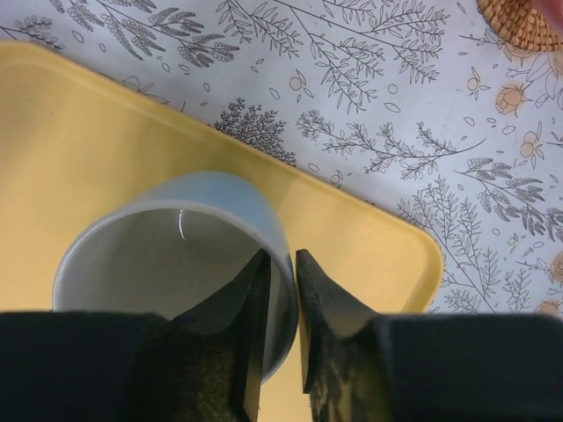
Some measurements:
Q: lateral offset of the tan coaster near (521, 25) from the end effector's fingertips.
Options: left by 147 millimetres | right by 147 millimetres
right by 147 millimetres
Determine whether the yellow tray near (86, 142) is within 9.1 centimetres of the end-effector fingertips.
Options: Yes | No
No
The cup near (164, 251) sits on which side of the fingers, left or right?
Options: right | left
left
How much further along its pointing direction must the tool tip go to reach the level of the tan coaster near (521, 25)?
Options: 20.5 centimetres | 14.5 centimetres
14.5 centimetres
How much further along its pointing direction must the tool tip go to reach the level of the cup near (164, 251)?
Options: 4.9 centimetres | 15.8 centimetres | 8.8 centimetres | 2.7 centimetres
2.7 centimetres
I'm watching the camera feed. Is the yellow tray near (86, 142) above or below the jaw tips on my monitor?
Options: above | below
above
